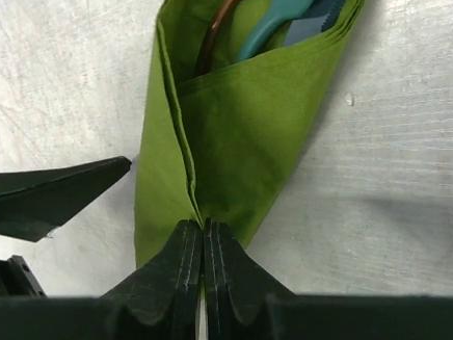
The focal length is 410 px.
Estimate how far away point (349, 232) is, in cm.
16.5
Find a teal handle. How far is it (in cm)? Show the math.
Position in the image: (265, 28)
Edge pixels: (238, 61), (276, 15)
Size in pixels = sqrt((276 - 238)^2 + (61 - 15)^2) = 60 px
Physical size ≈ 2.3 cm
Distance from the camera = focal length * physical size / size in pixels = 410 * 2.3 / 60 = 15.7 cm
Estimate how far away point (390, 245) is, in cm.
15.5
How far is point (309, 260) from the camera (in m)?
0.18
